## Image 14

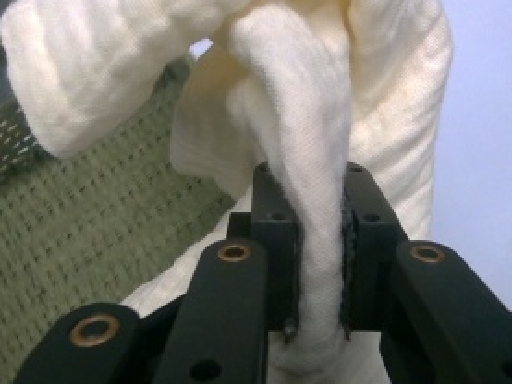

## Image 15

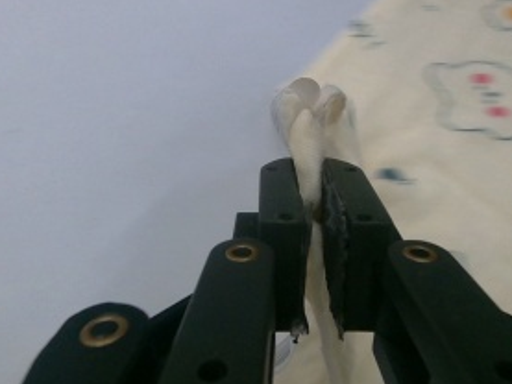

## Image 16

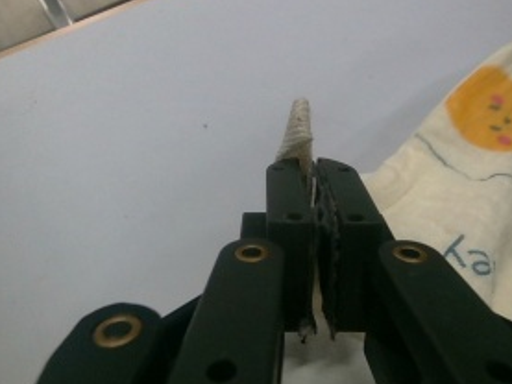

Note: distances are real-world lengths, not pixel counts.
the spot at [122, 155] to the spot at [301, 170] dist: 11.6 cm
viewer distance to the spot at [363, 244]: 8.3 cm
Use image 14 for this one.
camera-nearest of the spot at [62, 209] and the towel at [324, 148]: the towel at [324, 148]
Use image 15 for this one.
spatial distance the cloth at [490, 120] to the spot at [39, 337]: 22.5 cm
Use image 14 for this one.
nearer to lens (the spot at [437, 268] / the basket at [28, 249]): the spot at [437, 268]
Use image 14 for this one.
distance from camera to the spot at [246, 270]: 7.3 cm
